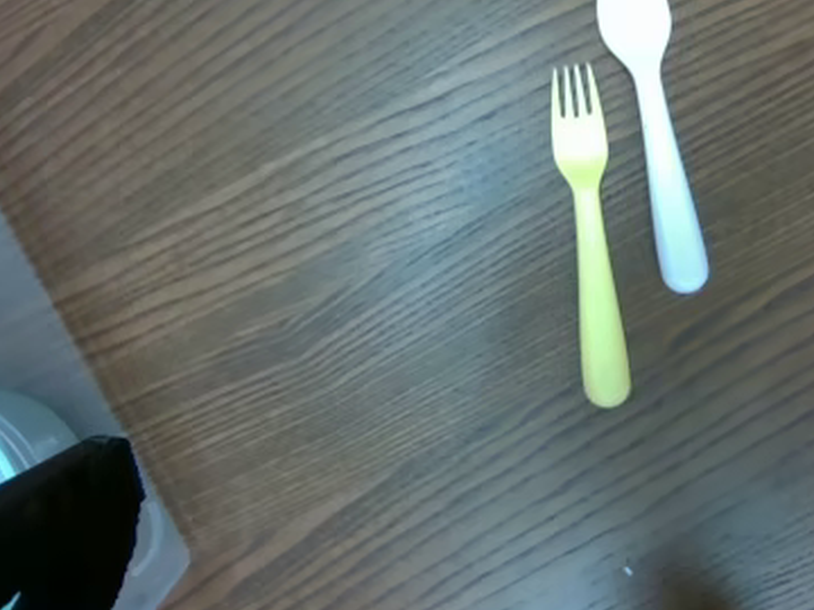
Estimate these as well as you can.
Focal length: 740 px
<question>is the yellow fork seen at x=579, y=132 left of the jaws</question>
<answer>No.</answer>
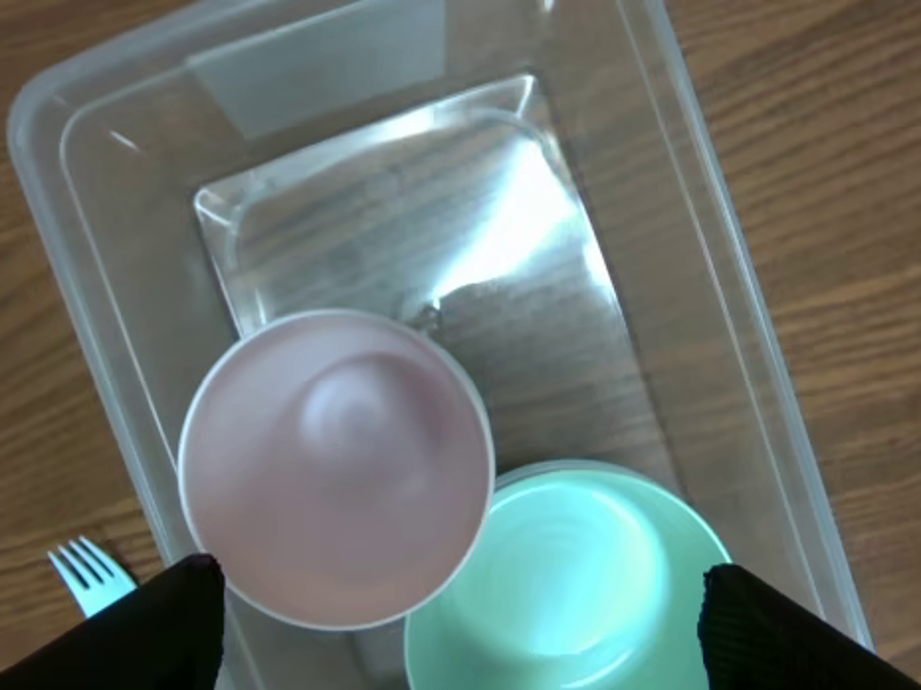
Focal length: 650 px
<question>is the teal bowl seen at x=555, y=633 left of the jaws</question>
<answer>No.</answer>
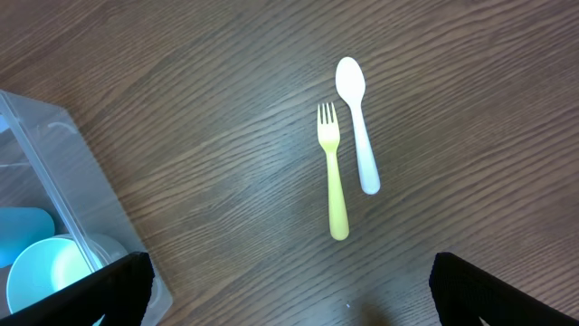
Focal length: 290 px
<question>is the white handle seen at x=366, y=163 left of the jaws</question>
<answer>No.</answer>
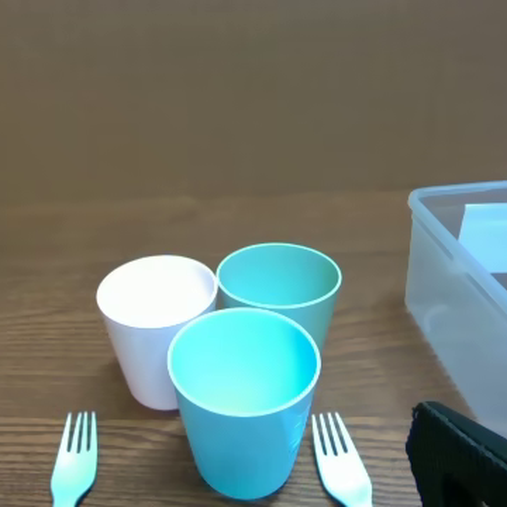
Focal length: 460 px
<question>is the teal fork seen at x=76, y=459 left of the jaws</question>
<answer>Yes.</answer>
